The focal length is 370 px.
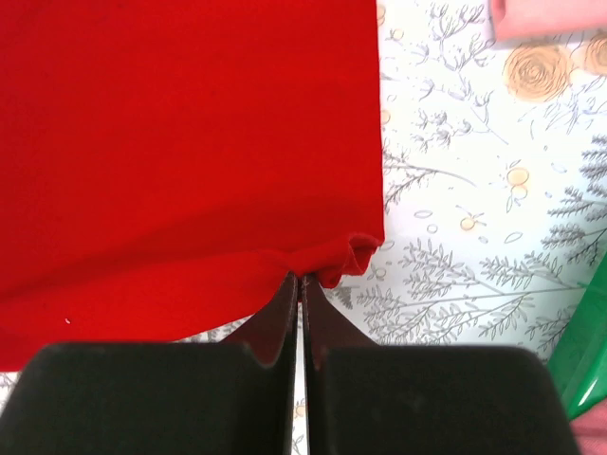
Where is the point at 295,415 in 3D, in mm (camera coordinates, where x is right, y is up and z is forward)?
(-2, -37, 75)

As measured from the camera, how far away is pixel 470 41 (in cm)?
23.6

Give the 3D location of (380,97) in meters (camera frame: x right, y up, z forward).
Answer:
(0.051, 0.090, 0.248)

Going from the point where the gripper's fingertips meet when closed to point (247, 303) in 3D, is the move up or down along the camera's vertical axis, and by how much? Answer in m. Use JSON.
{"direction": "down", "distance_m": 0.031}

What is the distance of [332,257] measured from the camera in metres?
0.170

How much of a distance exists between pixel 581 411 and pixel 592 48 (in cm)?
20.7

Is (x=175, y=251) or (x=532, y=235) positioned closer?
(x=532, y=235)

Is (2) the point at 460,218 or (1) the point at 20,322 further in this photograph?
(1) the point at 20,322

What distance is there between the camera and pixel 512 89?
233 mm

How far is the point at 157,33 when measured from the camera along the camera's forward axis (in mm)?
270

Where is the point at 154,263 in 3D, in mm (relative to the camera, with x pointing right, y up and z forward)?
(-108, -23, 268)

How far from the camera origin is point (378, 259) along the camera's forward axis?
254 millimetres

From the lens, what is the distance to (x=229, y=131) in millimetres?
259

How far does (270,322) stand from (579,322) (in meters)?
0.217

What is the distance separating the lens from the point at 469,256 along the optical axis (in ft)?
0.798

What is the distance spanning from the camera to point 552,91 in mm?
229

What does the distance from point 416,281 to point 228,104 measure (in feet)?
0.582

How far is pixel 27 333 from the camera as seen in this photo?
11.09 inches

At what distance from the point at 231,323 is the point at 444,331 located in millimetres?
147

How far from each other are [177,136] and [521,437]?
273 mm

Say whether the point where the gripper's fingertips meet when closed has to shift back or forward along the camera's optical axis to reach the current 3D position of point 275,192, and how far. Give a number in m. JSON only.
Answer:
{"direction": "forward", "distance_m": 0.105}

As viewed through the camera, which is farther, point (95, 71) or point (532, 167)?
point (95, 71)

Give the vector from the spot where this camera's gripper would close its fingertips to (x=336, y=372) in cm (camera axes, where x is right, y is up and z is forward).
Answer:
(0.4, 0.6, -11.5)

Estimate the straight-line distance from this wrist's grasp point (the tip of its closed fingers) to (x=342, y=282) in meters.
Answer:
0.115

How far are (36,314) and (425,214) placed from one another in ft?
0.970
